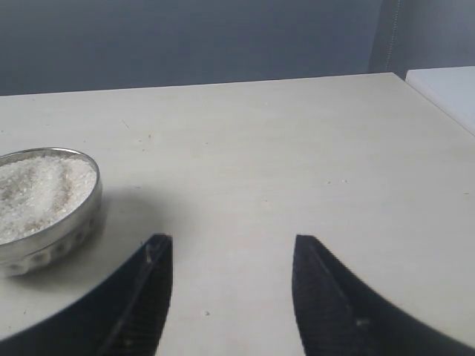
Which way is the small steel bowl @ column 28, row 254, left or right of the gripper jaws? Easy: left.
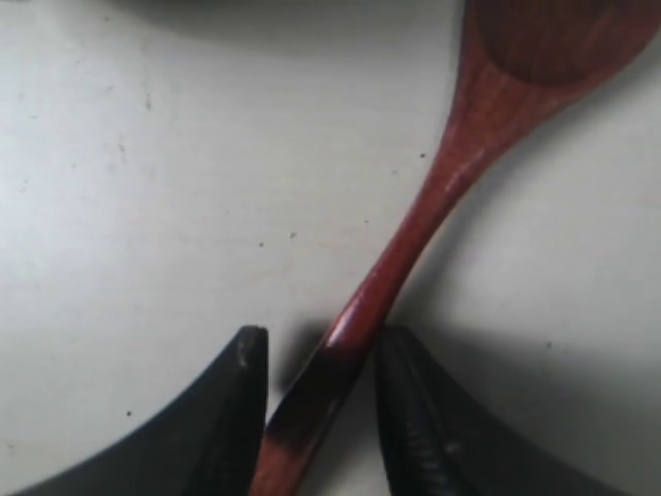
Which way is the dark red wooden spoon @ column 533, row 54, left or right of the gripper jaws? Easy: right.
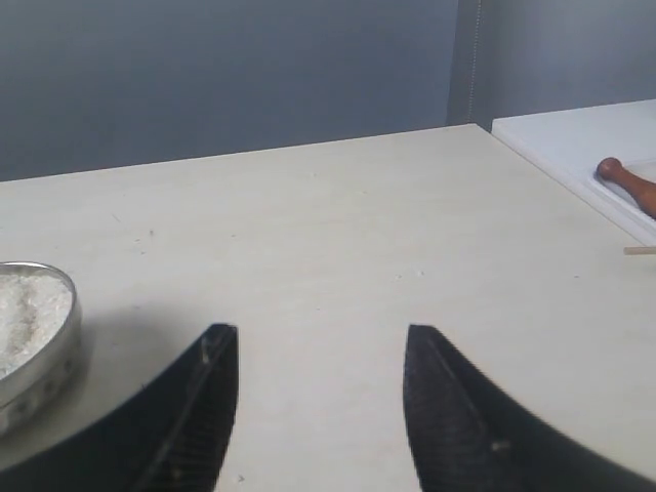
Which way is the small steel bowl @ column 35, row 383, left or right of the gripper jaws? Easy: left.
